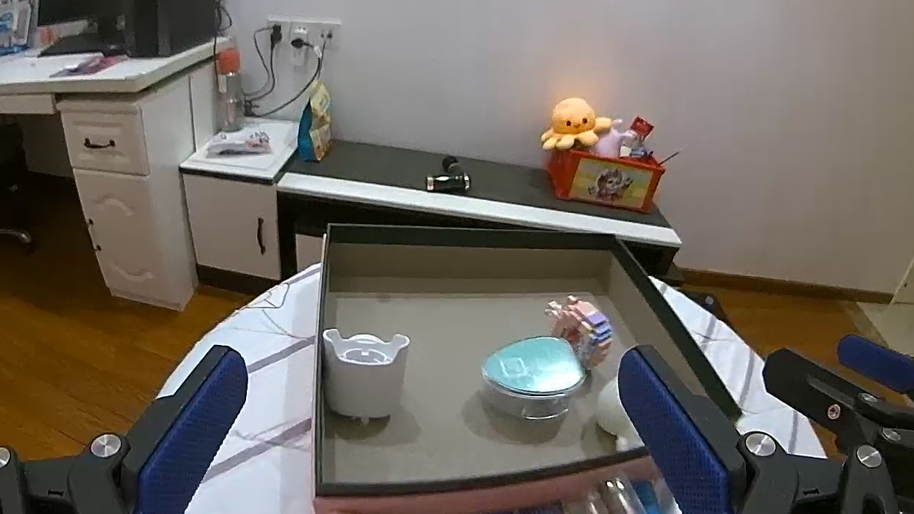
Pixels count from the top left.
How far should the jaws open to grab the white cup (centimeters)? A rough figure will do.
5
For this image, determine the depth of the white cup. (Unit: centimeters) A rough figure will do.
26
